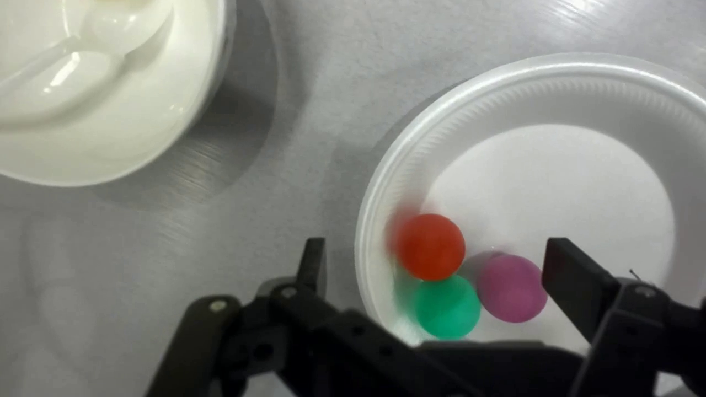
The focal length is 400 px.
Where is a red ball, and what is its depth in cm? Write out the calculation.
Position in the image: (432, 247)
Opposite edges: (392, 247), (465, 247)
Apparent size = 465 - 392 = 73 px
True size ≈ 4.1 cm
Depth = focal length * true size / apparent size = 400 * 4.1 / 73 = 22.5 cm
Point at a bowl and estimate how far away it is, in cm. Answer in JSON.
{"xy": [138, 132], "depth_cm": 23.2}
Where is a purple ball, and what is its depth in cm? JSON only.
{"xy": [513, 288], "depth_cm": 22.6}
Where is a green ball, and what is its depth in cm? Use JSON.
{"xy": [447, 307], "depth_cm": 22.8}
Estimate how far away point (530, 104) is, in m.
0.22
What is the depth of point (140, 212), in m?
0.28
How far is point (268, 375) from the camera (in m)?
0.30
